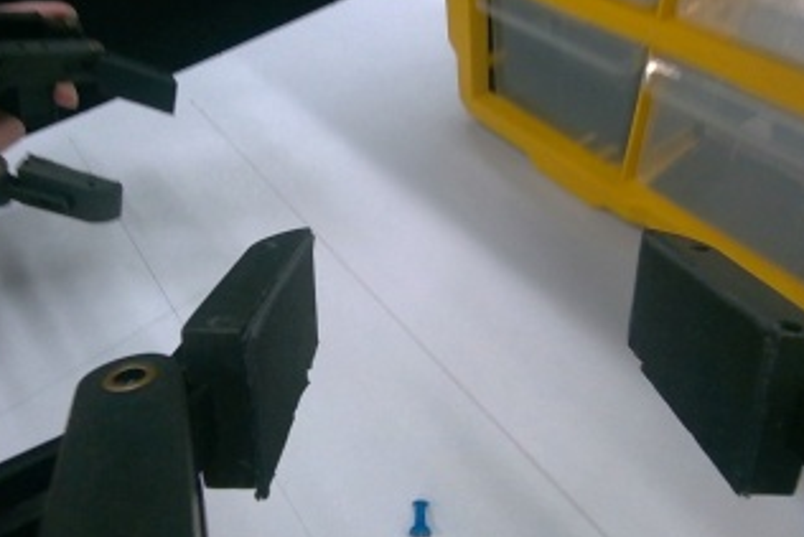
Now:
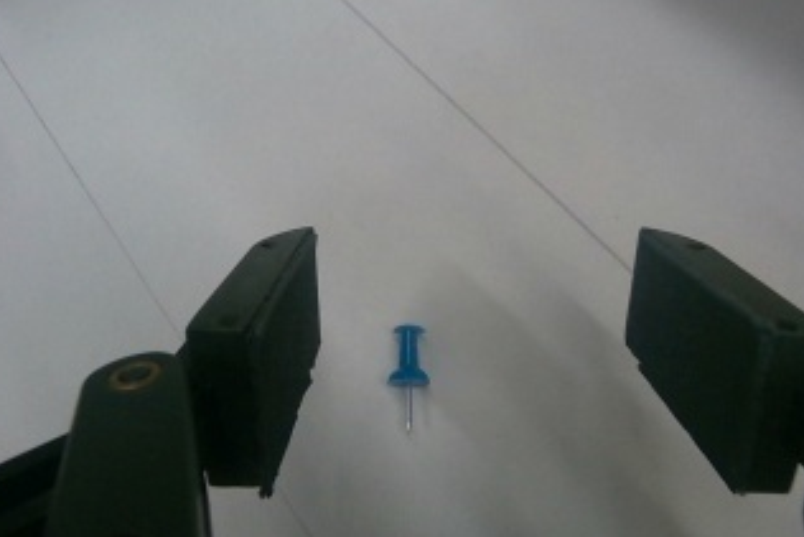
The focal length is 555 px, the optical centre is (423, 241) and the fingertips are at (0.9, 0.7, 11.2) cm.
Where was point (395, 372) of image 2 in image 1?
[412, 527]
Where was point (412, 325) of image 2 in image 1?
[424, 500]
